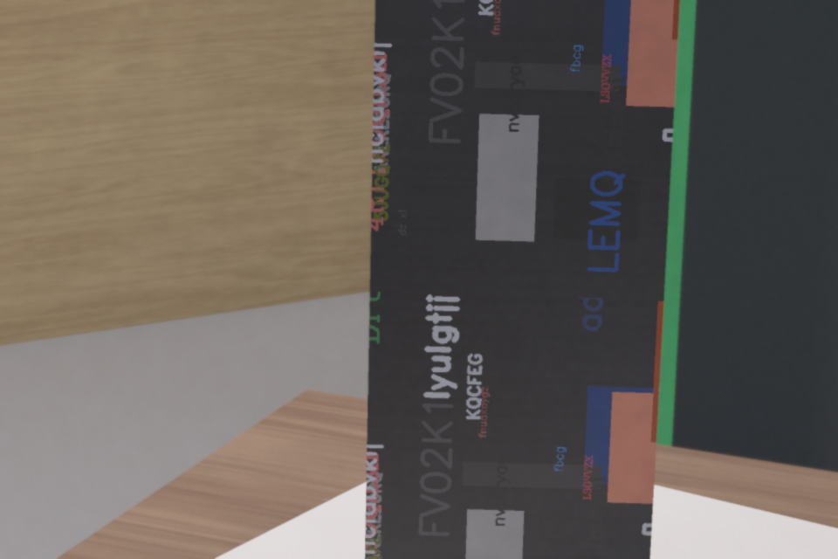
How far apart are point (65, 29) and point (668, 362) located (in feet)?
4.991

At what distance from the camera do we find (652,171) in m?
0.564

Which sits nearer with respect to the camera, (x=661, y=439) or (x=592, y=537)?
(x=592, y=537)

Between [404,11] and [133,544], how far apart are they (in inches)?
8.79

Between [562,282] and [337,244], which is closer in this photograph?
[562,282]

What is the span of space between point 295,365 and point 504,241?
2.728 meters

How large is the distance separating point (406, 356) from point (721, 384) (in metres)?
2.148

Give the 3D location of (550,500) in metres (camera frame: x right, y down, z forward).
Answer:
(0.031, 0.053, 0.586)

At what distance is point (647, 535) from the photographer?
58.8cm

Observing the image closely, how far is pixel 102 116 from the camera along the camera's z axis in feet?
10.947

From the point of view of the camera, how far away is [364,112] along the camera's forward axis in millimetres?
3555

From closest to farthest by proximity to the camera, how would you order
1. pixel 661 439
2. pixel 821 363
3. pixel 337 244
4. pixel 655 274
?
1. pixel 655 274
2. pixel 661 439
3. pixel 821 363
4. pixel 337 244

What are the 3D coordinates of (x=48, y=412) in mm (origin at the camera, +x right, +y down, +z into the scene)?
(-466, 168, 3079)

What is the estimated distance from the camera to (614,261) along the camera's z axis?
0.570 meters

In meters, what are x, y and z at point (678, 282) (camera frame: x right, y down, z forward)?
(0.209, 0.002, 1.972)

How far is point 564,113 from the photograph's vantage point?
1.839ft

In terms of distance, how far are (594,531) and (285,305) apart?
2.981 metres

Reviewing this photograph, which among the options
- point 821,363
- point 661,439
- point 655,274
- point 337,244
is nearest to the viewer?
point 655,274

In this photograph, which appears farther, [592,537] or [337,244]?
[337,244]

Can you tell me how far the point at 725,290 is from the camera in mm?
2667

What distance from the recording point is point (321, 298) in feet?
11.797

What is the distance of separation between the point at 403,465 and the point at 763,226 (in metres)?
2.085

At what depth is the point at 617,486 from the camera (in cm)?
58.5
